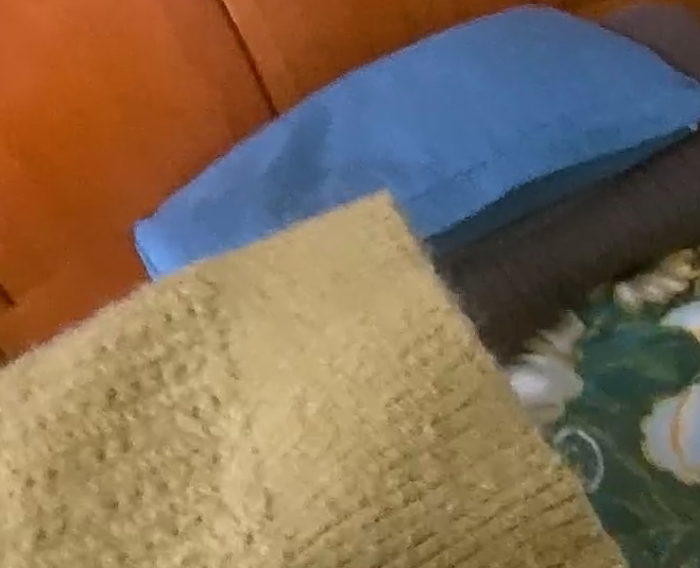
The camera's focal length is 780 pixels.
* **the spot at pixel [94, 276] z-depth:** 0.624 meters
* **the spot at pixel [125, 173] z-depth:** 0.607 meters
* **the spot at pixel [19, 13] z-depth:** 0.541 meters
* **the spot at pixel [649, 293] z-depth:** 0.519 meters
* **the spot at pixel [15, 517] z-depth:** 0.210 meters
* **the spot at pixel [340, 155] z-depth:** 0.519 meters
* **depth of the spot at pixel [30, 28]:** 0.547 meters
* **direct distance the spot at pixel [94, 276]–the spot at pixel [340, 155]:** 0.239 meters
